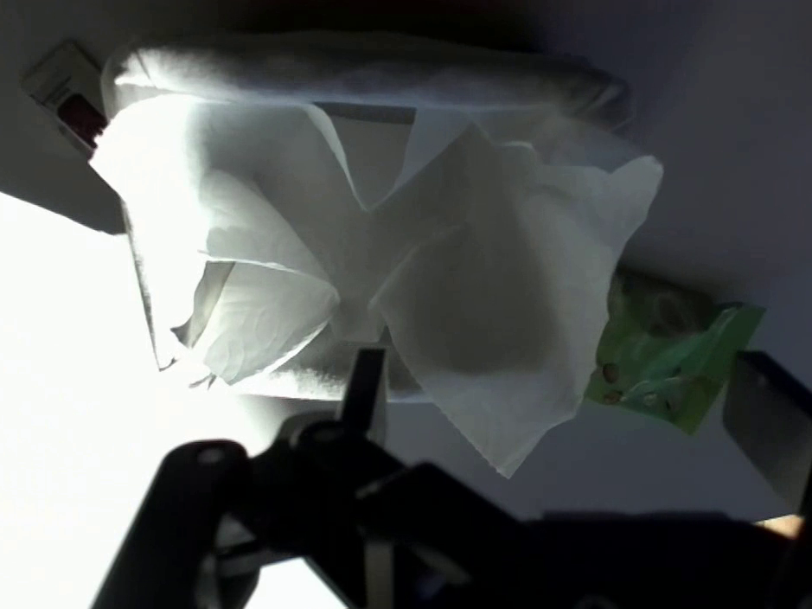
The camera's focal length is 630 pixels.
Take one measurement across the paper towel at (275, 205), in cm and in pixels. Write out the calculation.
Actual size ≈ 19.5 cm
Endpoints: (97, 148), (606, 311)
Size in pixels = √((606 - 97)² + (311 - 148)²) = 534 px
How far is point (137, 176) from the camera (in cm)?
22.9
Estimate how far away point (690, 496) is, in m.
0.451
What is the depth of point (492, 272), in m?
0.298
